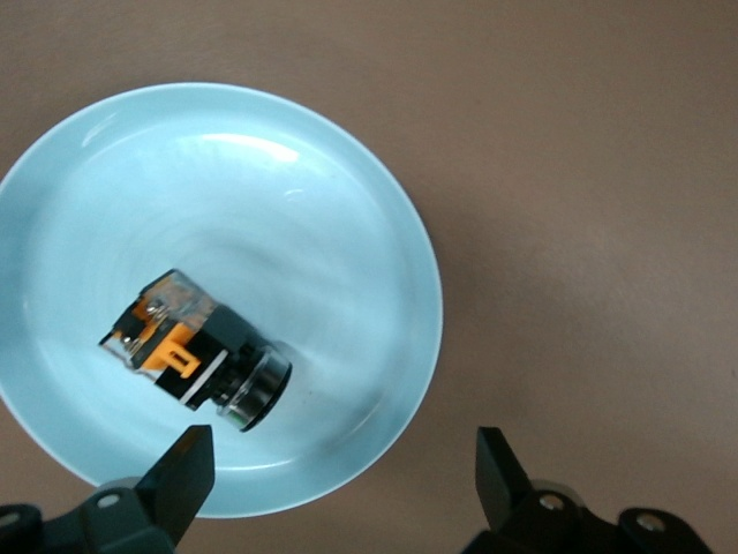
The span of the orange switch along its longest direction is 67 mm.
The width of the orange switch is 42 mm.
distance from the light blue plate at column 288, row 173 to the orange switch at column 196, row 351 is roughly 79 mm
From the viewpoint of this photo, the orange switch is 169 mm away.
